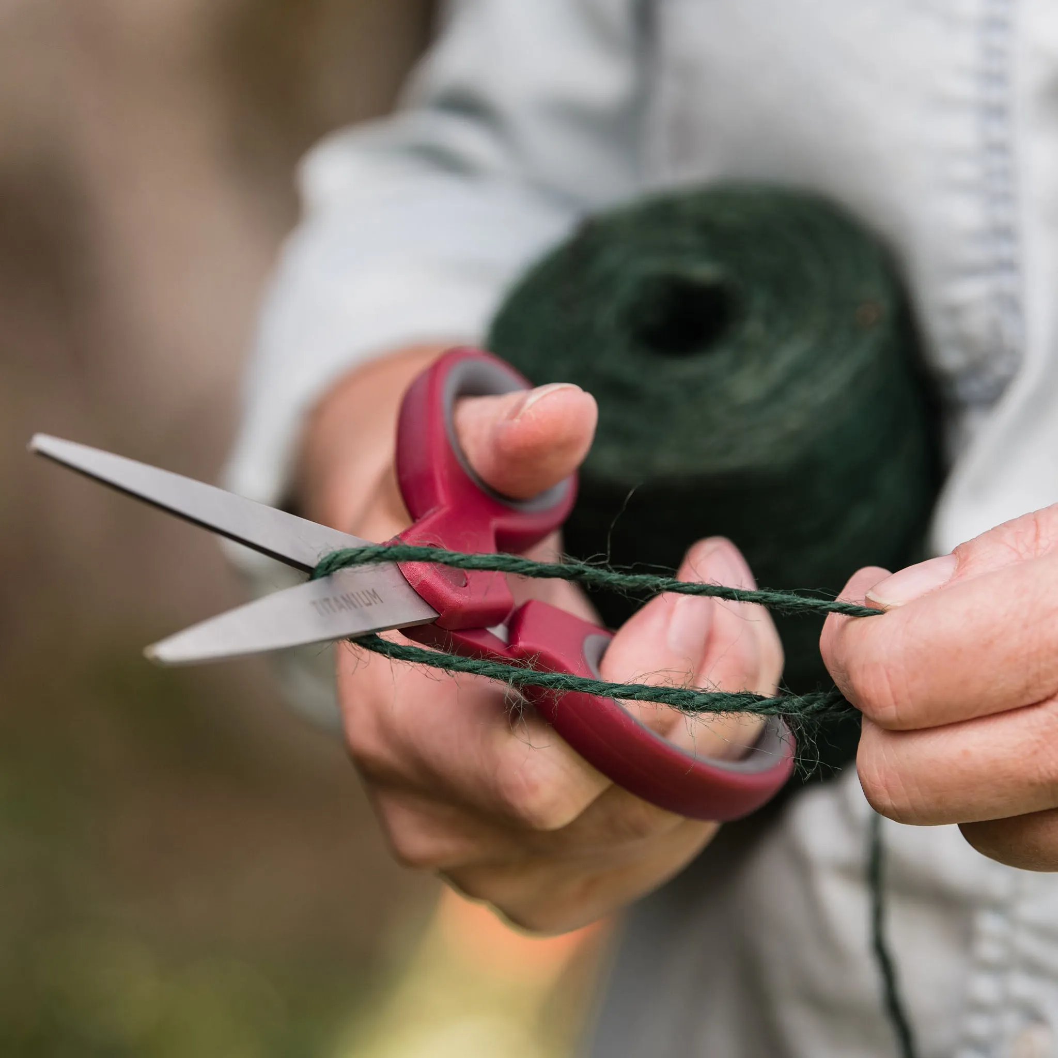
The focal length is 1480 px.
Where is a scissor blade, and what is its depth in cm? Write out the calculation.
Position in the image: (204, 503)
Opposite edges: (33, 440), (360, 545)
Size in the image = sqrt((360 - 33)**2 + (545 - 440)**2) = 343 px
Real size ~ 6.1 cm
Distance = focal length * real size / size in the image = 1480 * 6.1 / 343 = 26.3 cm
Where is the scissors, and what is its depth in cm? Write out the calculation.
Position in the image: (442, 591)
Opposite edges: (35, 438), (786, 772)
Size in the image = sqrt((786 - 35)**2 + (772 - 438)**2) = 822 px
Real size ~ 14.9 cm
Distance = focal length * real size / size in the image = 1480 * 14.9 / 822 = 26.8 cm
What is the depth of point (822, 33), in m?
0.365
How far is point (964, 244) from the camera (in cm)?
35.4
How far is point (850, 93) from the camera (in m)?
0.364
